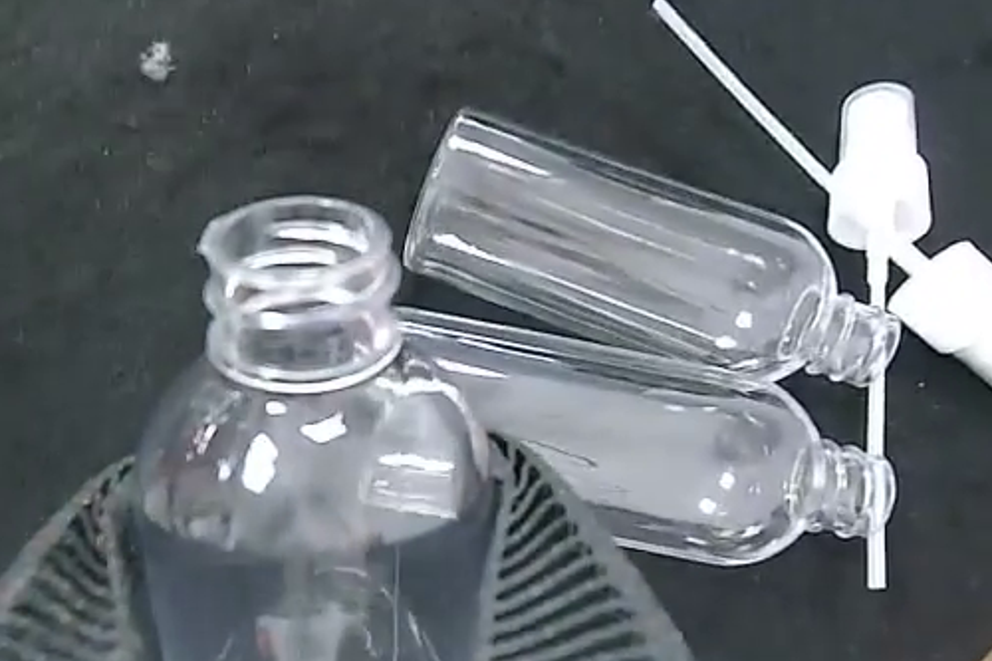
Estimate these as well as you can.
Operator: To pick up the bottle at column 625, row 257, how wide is it across?
[a] 1.3 centimeters [b] 2.2 centimeters [c] 3.8 centimeters [d] 0.8 centimeters
Robot: c
